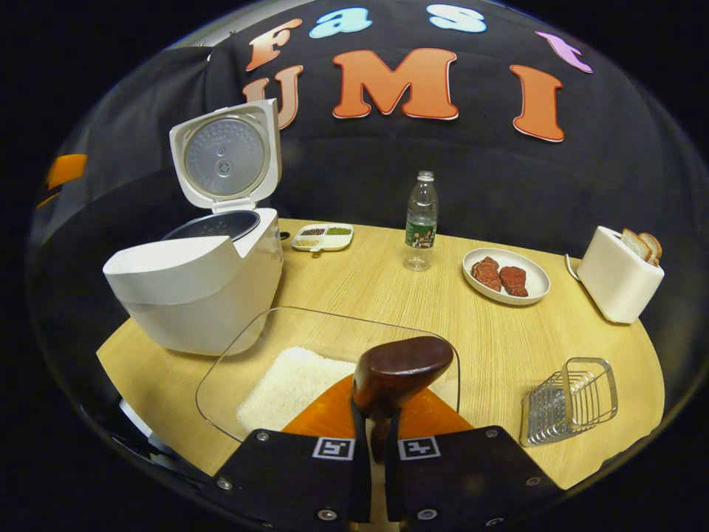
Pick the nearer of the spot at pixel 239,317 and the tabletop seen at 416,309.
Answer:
the spot at pixel 239,317
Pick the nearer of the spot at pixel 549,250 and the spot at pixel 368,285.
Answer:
the spot at pixel 368,285
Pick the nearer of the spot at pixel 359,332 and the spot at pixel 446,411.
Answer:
the spot at pixel 446,411
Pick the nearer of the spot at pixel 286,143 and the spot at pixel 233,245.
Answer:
the spot at pixel 233,245
